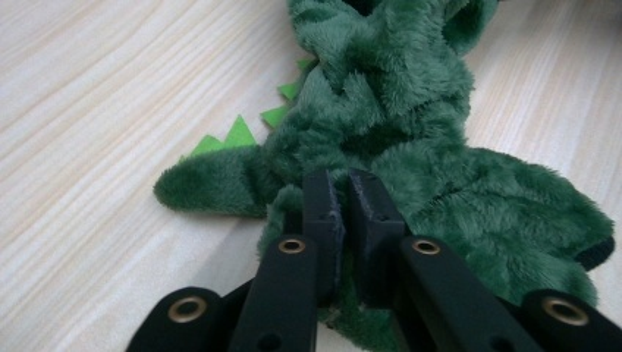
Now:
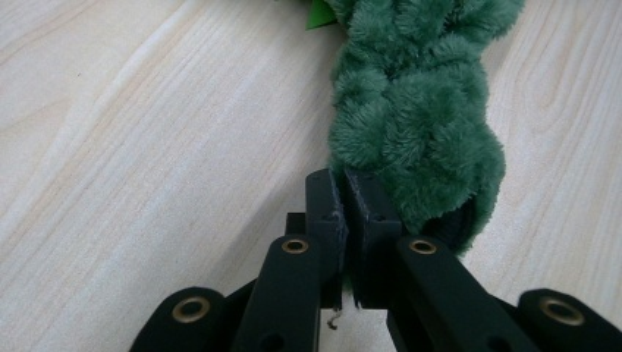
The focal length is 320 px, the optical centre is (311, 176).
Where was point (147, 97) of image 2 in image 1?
hidden
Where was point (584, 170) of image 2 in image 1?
out of view
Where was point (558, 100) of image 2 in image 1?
out of view
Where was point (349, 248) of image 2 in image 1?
on the gripper
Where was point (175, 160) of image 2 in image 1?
hidden
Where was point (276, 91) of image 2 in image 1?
hidden
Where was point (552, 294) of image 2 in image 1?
on the gripper
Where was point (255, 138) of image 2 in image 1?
hidden
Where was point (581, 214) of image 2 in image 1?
out of view
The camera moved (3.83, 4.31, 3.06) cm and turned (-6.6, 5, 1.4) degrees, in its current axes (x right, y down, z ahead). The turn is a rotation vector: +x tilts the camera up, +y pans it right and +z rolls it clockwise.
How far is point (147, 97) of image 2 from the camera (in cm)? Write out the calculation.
Match in image 1: hidden, so can't triangulate
Depth ~ 12.3 cm
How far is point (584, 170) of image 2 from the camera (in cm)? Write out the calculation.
Match in image 1: out of view, so can't triangulate
Depth ~ 13.7 cm
